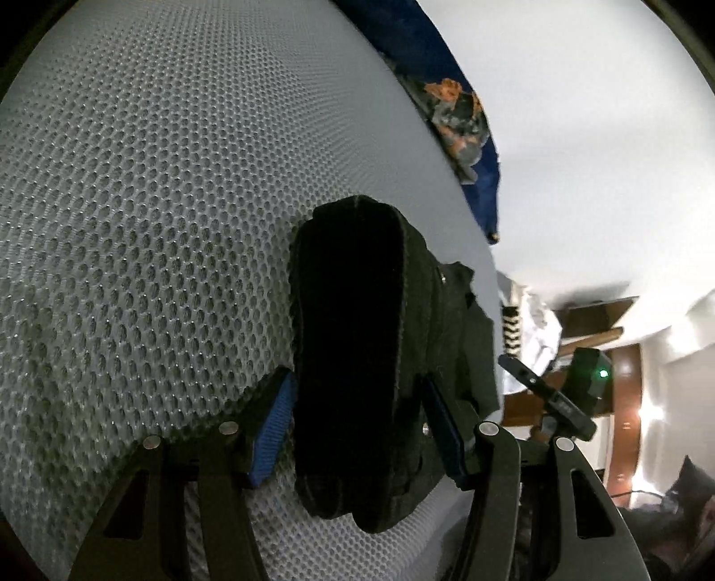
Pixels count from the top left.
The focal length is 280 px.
The surface at <401, 347> is it farther from camera than the surface at <427, 225>? no
Report the depth value at the surface at <240, 179>. That's 113 mm.
Where along the depth axis is the surface at <368, 90>, counting from the camera? Looks like 242 mm.
